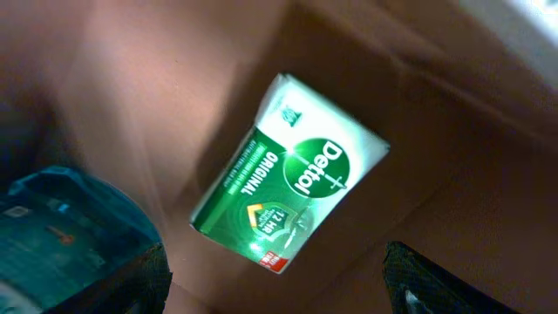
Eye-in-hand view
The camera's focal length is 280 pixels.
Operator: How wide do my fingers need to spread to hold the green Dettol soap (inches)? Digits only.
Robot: 1.9
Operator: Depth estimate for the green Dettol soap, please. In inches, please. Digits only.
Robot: 4.7
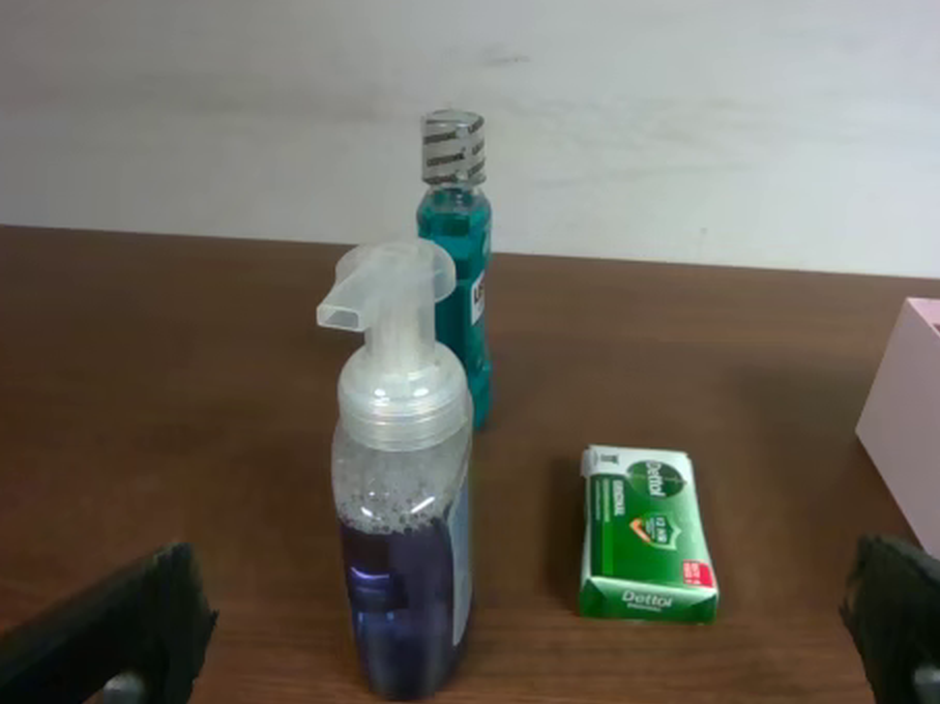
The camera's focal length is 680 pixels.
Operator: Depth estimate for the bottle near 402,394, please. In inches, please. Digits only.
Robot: 7.8
